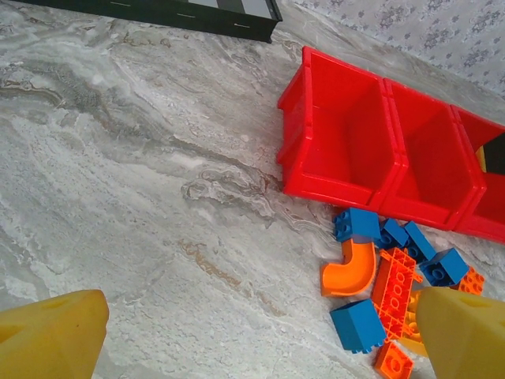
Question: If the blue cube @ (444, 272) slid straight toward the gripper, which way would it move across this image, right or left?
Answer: left

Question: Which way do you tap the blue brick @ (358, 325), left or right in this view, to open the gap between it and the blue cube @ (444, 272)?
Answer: left

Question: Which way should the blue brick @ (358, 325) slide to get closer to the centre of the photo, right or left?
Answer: left

